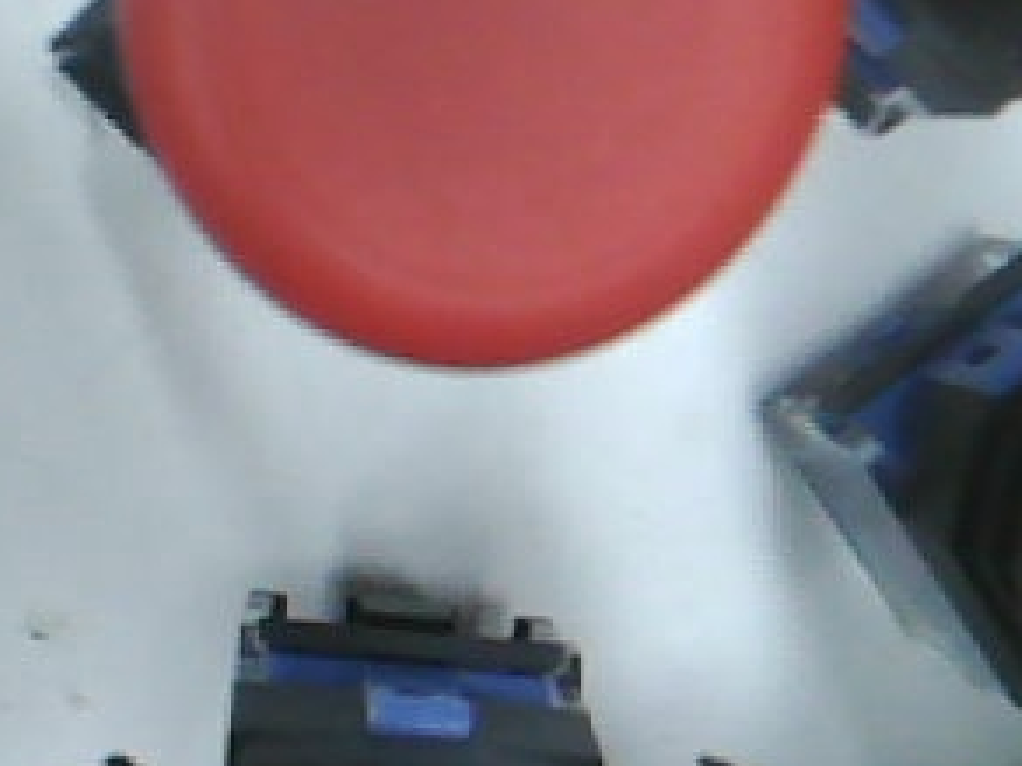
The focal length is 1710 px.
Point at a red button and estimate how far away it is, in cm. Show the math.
Location: (488, 12)
Endpoints: (127, 52), (841, 52)
Apparent span = 841 - 127 = 714 px
Physical span ~ 3.8 cm
Depth = focal length * physical span / apparent span = 1710 * 3.8 / 714 = 9.1 cm
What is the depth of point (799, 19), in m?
0.09
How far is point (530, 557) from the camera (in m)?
0.18
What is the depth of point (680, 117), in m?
0.09
